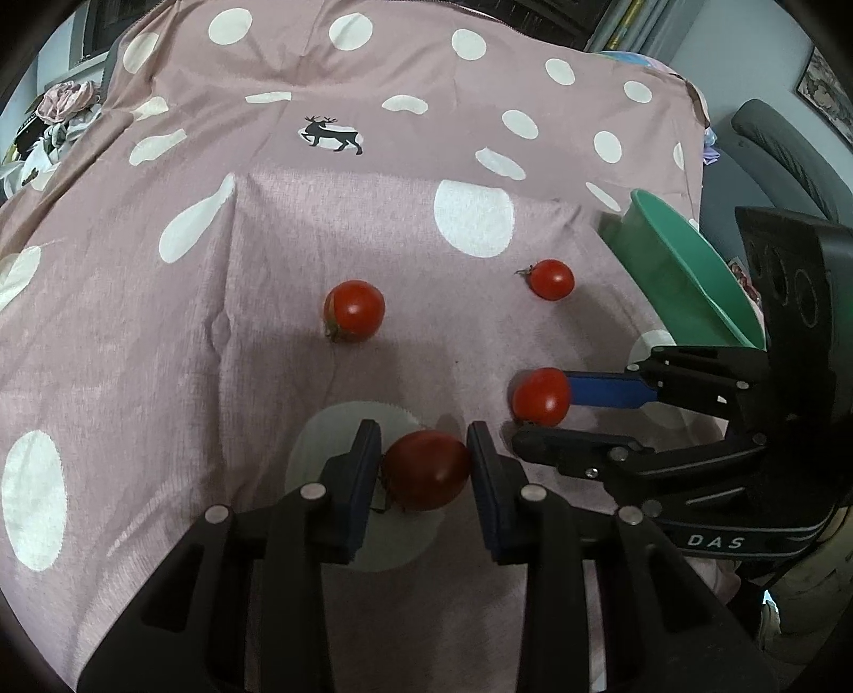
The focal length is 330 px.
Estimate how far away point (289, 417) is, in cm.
11.3
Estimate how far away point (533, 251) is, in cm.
23.7
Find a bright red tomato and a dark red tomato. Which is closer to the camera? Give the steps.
Bright red tomato: at (353, 311), depth ≈ 13.8 cm
Dark red tomato: at (427, 465), depth ≈ 10.3 cm
Compare the depths: 10.3 < 13.8
Answer: dark red tomato
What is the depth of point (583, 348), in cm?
19.5
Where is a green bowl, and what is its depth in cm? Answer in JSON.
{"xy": [694, 292], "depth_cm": 17.2}
